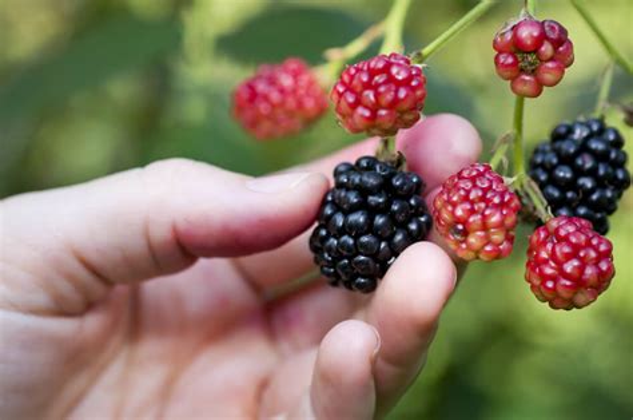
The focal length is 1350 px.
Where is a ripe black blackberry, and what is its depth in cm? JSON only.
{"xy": [367, 222], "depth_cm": 23.4}
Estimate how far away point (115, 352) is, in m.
0.285
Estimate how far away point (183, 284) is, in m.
0.297
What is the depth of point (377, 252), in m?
0.233
